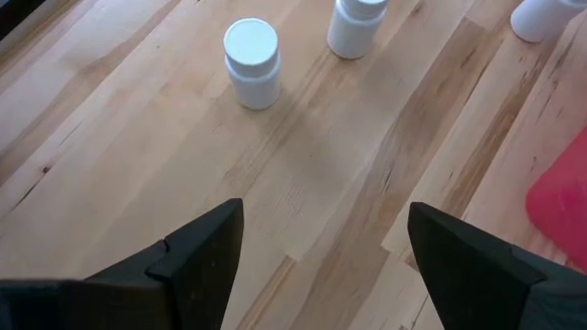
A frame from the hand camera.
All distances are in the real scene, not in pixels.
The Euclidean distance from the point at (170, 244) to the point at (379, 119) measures 0.236 meters.
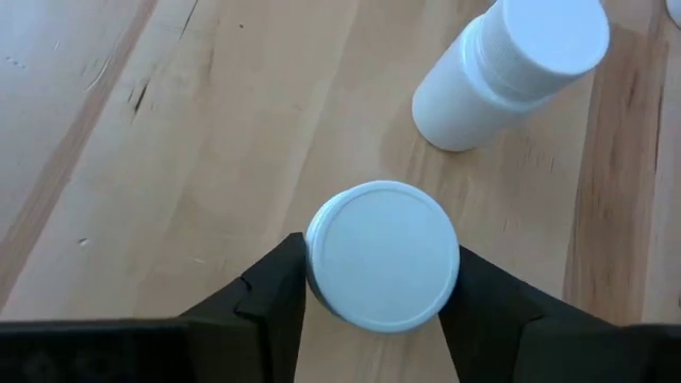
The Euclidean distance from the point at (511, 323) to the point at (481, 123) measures 0.090 meters.
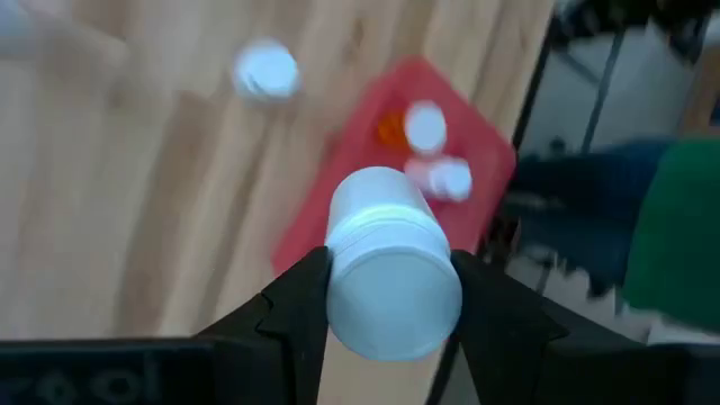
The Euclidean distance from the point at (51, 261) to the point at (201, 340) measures 0.337 meters.
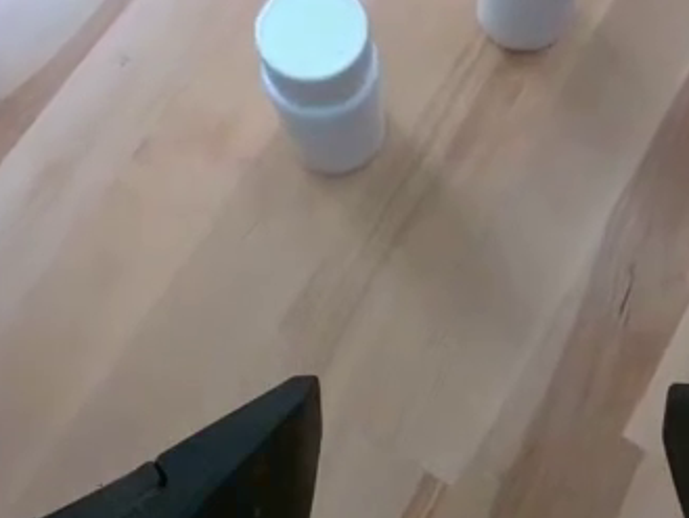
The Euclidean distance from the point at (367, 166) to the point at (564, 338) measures 0.104 meters.
